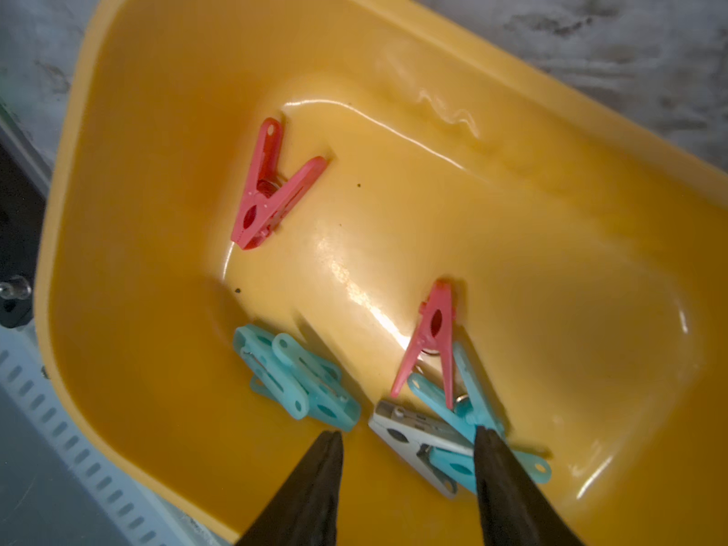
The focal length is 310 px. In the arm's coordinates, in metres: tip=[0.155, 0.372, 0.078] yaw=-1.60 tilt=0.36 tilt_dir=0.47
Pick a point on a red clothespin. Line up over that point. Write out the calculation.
Red clothespin: pixel (268, 199)
Going straight down, the gripper lands at: (432, 364)
Error right in the picture ≈ -0.073 m
Error up in the picture ≈ 0.073 m
Picture right, in the arm's axes = (cos(yaw), sin(yaw)) = (cos(-1.60), sin(-1.60)) = (-0.029, -1.000)
Picture up, in the arm's axes = (-sin(yaw), cos(yaw)) = (1.000, -0.029)
Move = error right × picture right + error up × picture up = -0.073 × (-0.029, -1.000) + 0.073 × (1.000, -0.029) = (0.075, 0.071) m
Goal = tip + move = (0.155, 0.372) + (0.075, 0.071) = (0.230, 0.443) m
Length of the move = √(0.075² + 0.071²) = 0.103 m
Lined up to begin with (within 0.02 m)? 0.103 ≥ 0.02, so no
